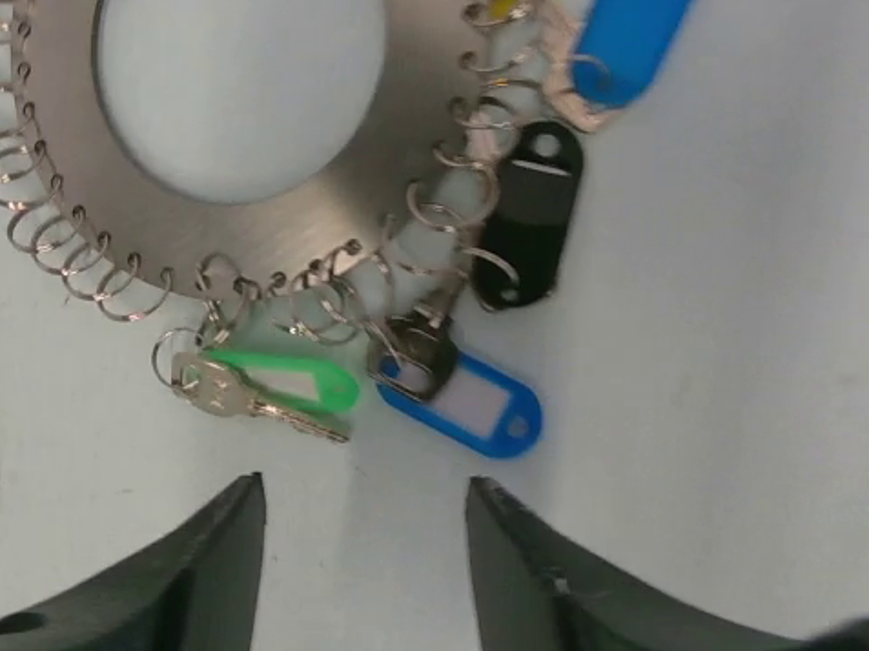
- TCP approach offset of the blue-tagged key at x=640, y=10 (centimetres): 10.5
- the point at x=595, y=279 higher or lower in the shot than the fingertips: higher
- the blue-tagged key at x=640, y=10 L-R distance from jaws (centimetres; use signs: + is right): 6.8
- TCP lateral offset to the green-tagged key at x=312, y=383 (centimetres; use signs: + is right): -1.6
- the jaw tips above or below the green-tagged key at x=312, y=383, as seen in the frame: below
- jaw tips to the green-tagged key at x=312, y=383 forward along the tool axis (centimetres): 5.3
